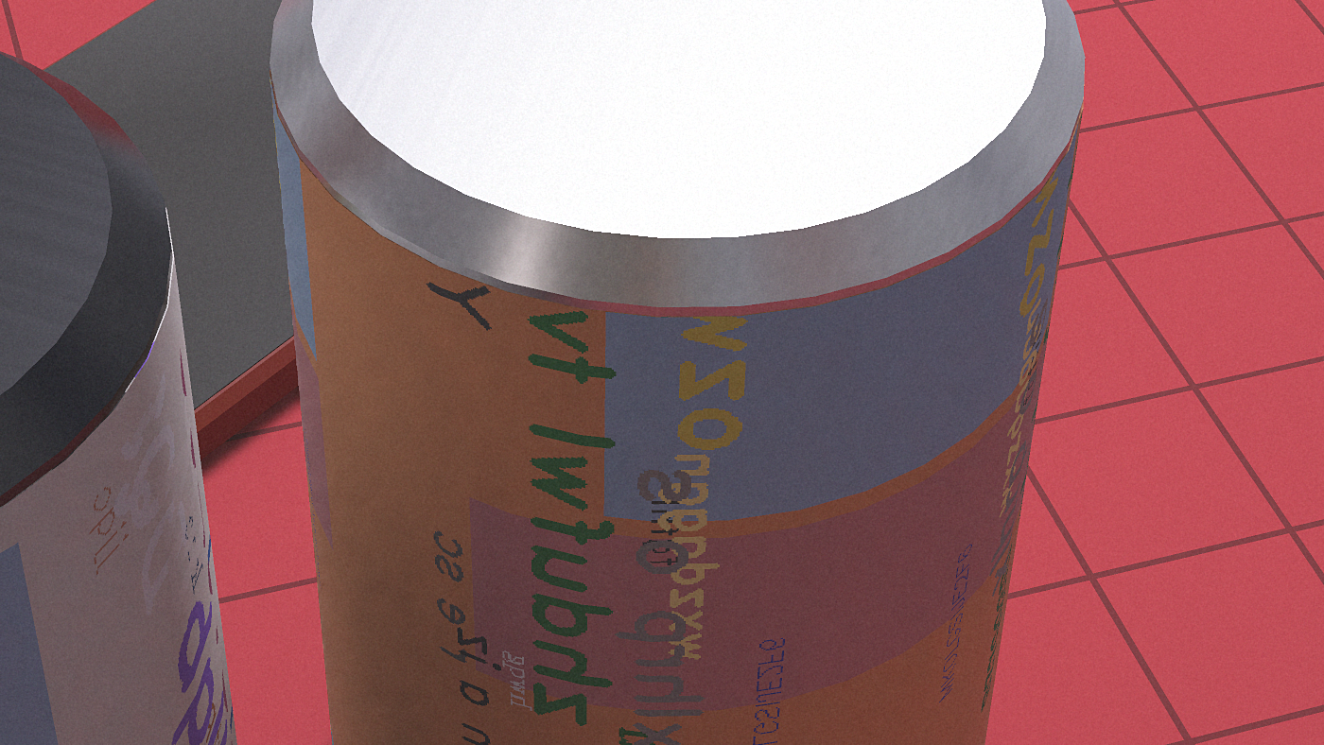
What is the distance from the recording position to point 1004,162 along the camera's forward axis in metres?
0.238

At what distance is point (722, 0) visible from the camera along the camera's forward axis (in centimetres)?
25.2

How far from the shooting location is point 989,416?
255 mm

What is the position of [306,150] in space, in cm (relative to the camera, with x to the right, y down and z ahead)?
(-3.1, -1.9, 24.1)

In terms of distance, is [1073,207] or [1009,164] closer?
[1009,164]

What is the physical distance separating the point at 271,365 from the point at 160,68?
67mm

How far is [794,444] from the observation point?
0.240 meters

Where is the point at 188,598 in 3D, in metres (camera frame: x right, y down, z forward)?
(-0.038, 0.018, 0.225)

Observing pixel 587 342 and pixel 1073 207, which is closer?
pixel 587 342

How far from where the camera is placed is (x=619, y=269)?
0.228 metres

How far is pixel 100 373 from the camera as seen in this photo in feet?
0.659

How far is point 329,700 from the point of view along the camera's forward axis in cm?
30.6

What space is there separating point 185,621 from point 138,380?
0.028 meters

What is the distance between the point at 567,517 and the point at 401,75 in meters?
0.041

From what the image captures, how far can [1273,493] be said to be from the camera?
363 mm

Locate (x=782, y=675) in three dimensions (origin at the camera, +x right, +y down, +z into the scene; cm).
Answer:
(1.1, 2.8, 26.1)

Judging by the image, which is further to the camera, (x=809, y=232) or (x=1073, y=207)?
(x=1073, y=207)

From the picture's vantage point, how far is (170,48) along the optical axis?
41.5cm

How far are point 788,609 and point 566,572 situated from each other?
0.82 inches

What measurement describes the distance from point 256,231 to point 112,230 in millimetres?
177

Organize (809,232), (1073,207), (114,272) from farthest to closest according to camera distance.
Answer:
(1073,207), (809,232), (114,272)

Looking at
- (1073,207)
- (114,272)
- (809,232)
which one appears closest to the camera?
(114,272)

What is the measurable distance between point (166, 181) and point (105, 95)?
2.3 centimetres
